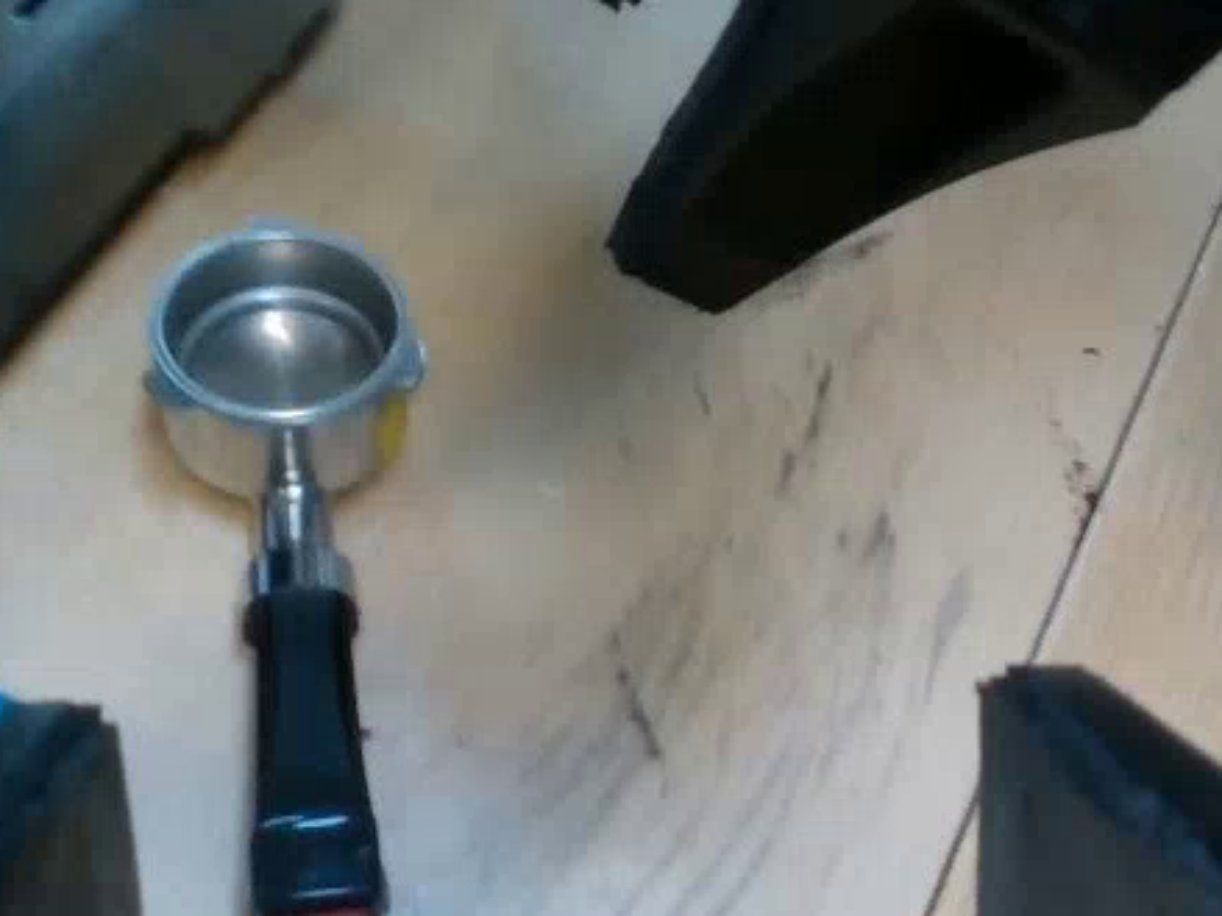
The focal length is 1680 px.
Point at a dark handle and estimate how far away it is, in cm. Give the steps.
Location: (315, 858)
Edges: (258, 758), (361, 747)
Size in pixels = sqrt((361 - 258)^2 + (758 - 747)^2) = 104 px
Real size ≈ 2.1 cm
Distance from the camera = focal length * real size / size in pixels = 1680 * 2.1 / 104 = 33.9 cm
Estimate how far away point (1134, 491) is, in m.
0.42
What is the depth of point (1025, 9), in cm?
19.4
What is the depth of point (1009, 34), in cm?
20.1
